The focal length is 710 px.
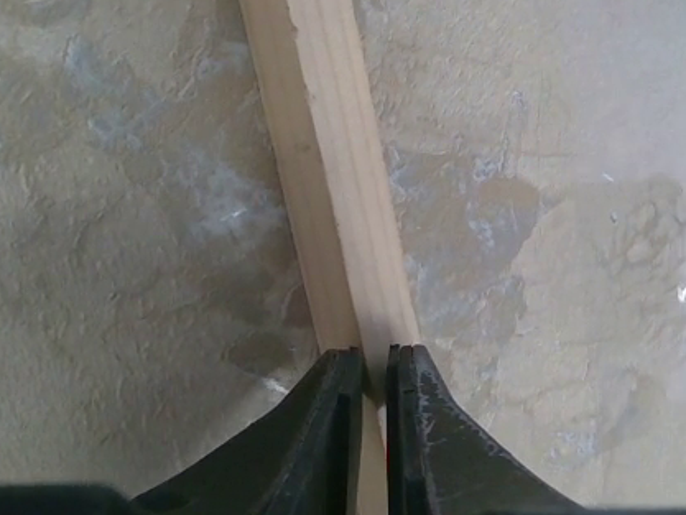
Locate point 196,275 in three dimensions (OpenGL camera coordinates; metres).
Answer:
(-0.029, -0.004, -0.148)

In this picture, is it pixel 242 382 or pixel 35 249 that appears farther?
pixel 242 382

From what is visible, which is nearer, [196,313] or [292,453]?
[292,453]

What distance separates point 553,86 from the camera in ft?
0.641

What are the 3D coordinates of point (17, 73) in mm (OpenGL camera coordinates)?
(-57, 32, -129)

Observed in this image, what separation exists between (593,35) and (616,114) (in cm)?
2.5

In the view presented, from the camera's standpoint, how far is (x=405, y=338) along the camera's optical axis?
158 millimetres

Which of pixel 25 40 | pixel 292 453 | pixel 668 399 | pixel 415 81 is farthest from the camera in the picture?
pixel 668 399

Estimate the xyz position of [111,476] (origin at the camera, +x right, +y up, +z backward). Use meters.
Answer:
(-0.045, -0.043, -0.143)

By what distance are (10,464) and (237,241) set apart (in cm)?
5.8

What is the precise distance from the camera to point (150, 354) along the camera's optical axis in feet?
0.476

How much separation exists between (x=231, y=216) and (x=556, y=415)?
11.9 cm

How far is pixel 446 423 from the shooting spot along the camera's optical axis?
0.320 ft

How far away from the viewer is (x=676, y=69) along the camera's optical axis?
0.736 ft

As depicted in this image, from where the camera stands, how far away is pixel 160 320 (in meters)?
0.146

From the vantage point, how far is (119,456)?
0.144 metres

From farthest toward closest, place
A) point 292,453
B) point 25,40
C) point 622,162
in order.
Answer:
1. point 622,162
2. point 25,40
3. point 292,453

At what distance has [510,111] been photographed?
188 mm

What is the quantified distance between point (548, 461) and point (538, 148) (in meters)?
0.093

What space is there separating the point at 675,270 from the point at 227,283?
0.160 metres

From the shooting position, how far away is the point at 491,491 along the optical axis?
0.076 m

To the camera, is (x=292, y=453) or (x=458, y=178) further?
(x=458, y=178)

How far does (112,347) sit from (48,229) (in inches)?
1.00
